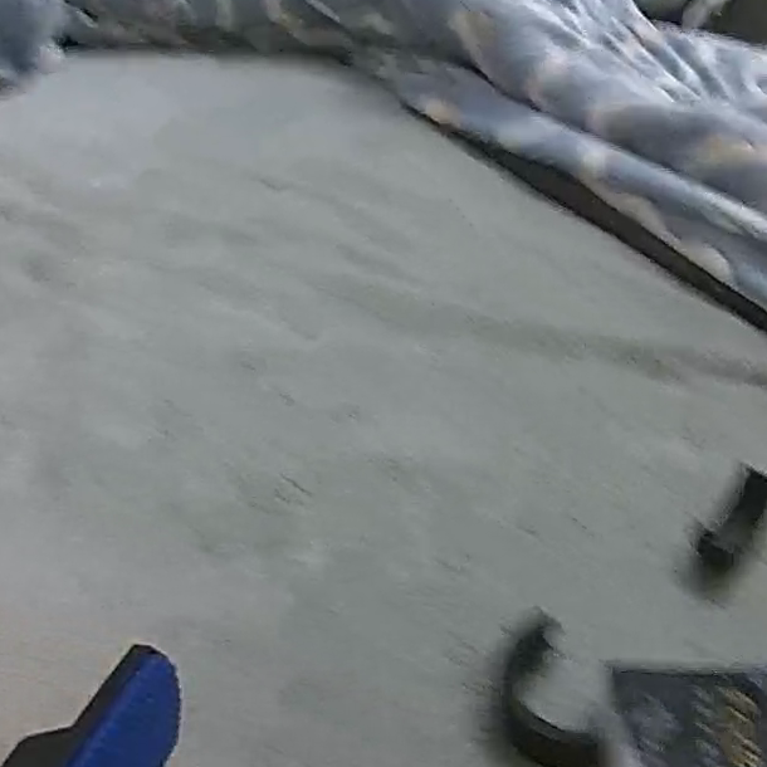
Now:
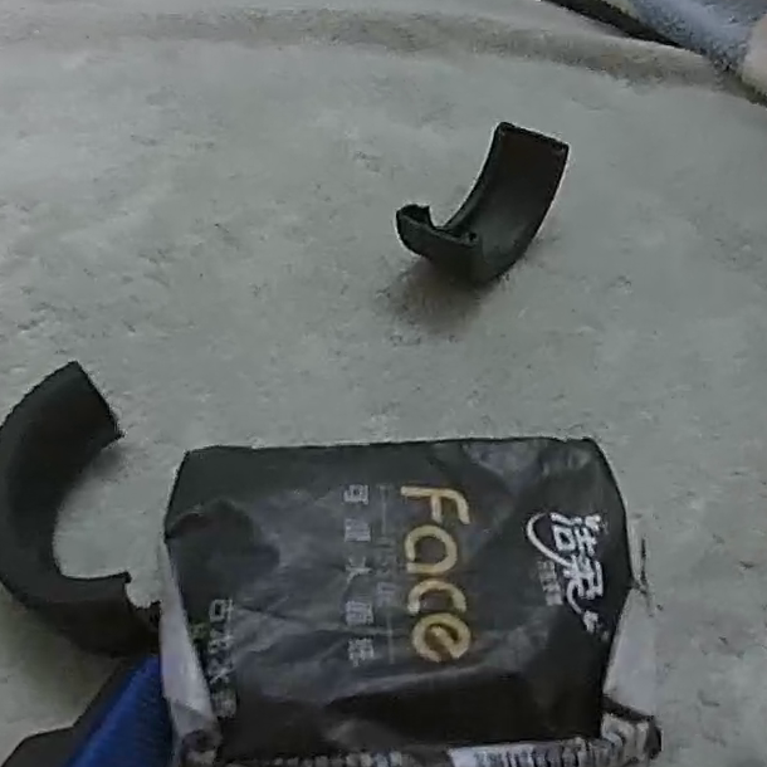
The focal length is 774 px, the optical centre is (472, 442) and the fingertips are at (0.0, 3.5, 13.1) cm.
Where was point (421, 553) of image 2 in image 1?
[735, 725]
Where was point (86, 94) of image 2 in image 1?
[438, 382]
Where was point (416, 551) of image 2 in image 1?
[733, 723]
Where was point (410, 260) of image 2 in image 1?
[691, 554]
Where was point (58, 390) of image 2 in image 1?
[534, 626]
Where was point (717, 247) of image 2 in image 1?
out of view
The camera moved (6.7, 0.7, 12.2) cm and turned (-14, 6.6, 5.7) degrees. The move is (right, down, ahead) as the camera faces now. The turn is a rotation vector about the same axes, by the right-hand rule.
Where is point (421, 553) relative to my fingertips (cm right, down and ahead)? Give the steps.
In image 1: (735, 725)
Lens distortion: too large to triangulate
Estimated depth ≈ 11.3 cm
Right of the camera = (x - centre x) · depth / focal length = (421 - 472) · 11.3 / 774 = -0.7 cm
Down from the camera = (y - centre y) · depth / focal length = (553 - 442) · 11.3 / 774 = 1.6 cm
Offset = (right, down, depth) - fingertips = (-0.7, 1.6, 11.3) - (0.0, 3.5, 13.1) = (-0.7, -1.9, -1.8) cm
Is that point where the fingertips would close? no
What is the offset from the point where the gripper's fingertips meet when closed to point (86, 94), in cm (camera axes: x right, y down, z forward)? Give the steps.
In image 1: (438, 382)
Lens distortion: too large to triangulate
Estimated depth ≈ 21.7 cm
Right of the camera ≈ -13.0 cm
Down from the camera ≈ -11.7 cm
Offset = (right, down, depth) - fingertips = (-13.0, -11.7, 21.7) - (0.0, 3.5, 13.1) = (-13.0, -15.2, 8.6) cm
Is that point where the fingertips would close? no
